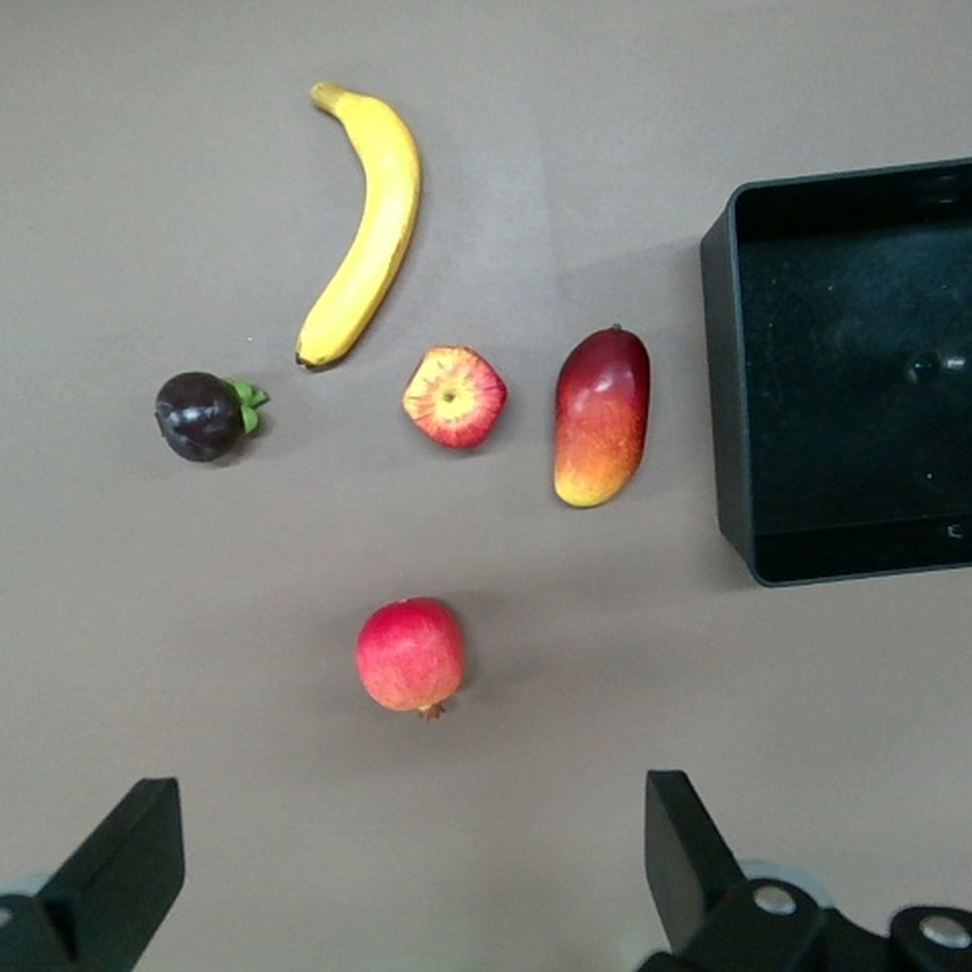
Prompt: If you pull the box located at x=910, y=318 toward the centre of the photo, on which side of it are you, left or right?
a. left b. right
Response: a

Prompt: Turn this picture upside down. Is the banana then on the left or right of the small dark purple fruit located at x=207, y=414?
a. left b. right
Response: a

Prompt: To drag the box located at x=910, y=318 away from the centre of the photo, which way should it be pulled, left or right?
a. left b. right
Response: b

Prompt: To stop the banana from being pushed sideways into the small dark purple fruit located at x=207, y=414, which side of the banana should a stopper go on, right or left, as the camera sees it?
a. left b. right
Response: a

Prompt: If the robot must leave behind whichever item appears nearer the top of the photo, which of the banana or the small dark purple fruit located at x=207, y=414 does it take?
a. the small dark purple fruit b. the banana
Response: a

